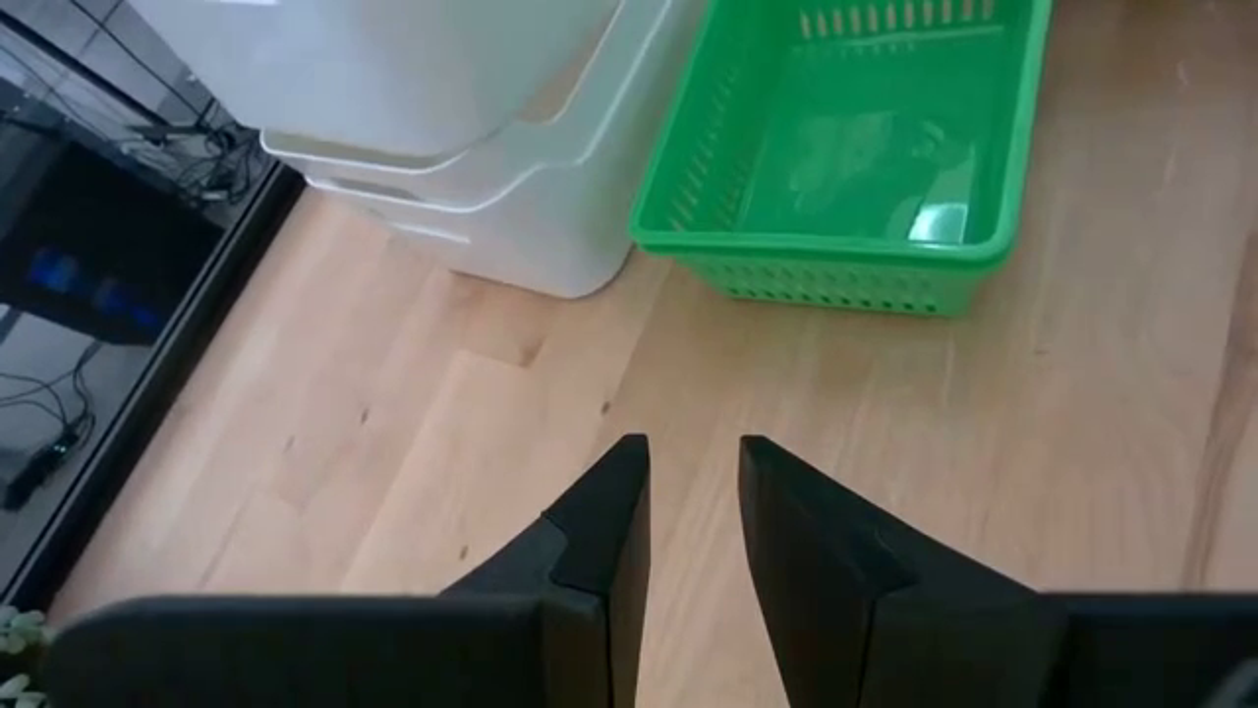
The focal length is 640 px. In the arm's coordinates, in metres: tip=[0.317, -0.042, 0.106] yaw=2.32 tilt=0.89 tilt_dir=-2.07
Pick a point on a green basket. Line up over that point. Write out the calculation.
Green basket: pixel (832, 195)
Where the gripper would land: (805, 577)
Offset right in the image ≈ 0.031 m
Offset up in the image ≈ 0.150 m
Image right, in the arm's axes = (cos(yaw), sin(yaw)) = (cos(2.32), sin(2.32)) = (-0.681, 0.732)
Image up, in the arm's axes = (-sin(yaw), cos(yaw)) = (-0.732, -0.681)
Move = offset right × image right + offset up × image up = 0.031 × (-0.681, 0.732) + 0.150 × (-0.732, -0.681) = (-0.131, -0.079) m
New position = tip + move = (0.317, -0.042) + (-0.131, -0.079) = (0.186, -0.121) m
Distance to move = √((-0.131)² + (-0.079)²) = 0.153 m
Lined up to begin with (within 0.02 m)? 0.153 ≥ 0.02, so no
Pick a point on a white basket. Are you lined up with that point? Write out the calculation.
White basket: pixel (543, 144)
Where the gripper would land: (805, 577)
Offset right in the image ≈ -0.065 m
Offset up in the image ≈ 0.147 m
Image right, in the arm's axes = (cos(yaw), sin(yaw)) = (cos(2.32), sin(2.32)) = (-0.681, 0.732)
Image up, in the arm's axes = (-sin(yaw), cos(yaw)) = (-0.732, -0.681)
Move = offset right × image right + offset up × image up = -0.065 × (-0.681, 0.732) + 0.147 × (-0.732, -0.681) = (-0.063, -0.148) m
New position = tip + move = (0.317, -0.042) + (-0.063, -0.148) = (0.254, -0.190) m
Distance to move = √((-0.063)² + (-0.148)²) = 0.161 m
Lined up (within 0.02 m)? 0.161 ≥ 0.02, so no
